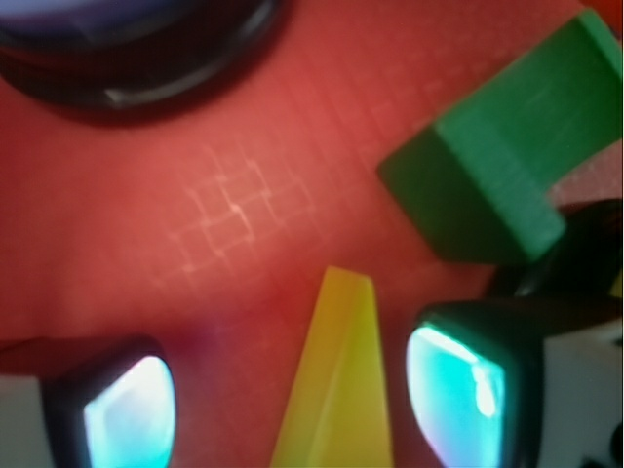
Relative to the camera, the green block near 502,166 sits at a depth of 5.2cm.
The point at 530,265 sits 7.2cm from the camera.
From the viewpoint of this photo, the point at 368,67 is 8.4cm away.
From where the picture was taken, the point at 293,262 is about 7.9cm away.
